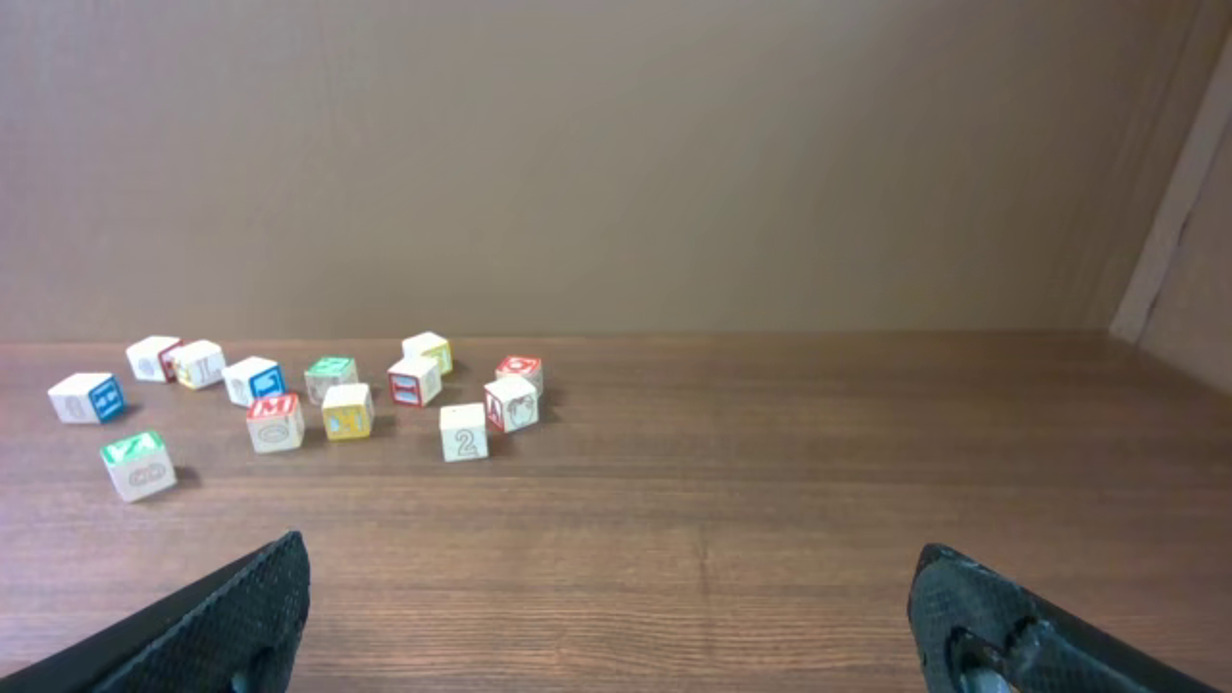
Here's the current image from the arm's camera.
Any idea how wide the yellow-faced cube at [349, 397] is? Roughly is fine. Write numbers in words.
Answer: thirty-six millimetres
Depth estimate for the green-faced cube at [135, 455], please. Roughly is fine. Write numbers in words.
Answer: three hundred ninety-four millimetres
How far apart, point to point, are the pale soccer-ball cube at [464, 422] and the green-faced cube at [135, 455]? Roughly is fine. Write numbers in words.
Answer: two hundred six millimetres
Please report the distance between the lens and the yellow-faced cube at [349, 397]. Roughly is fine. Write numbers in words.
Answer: four hundred sixty-one millimetres
